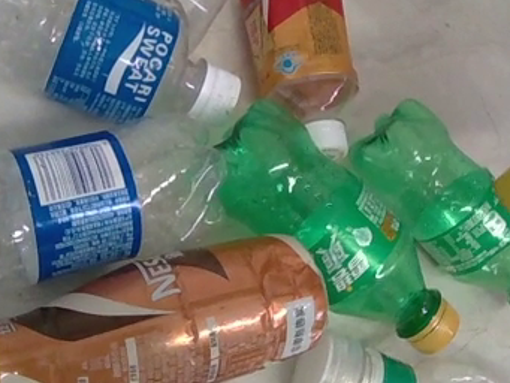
Input: Drag the green bottle seen at column 435, row 187 horizontally toward the nearest side edge of the frame. Which of its sides is at the front, left or right?
Output: right
Input: Imagine arms parked at each side of the frame. Which arm, right or left, would need to stretch more to reach the green bottle seen at column 435, row 187?
Output: left
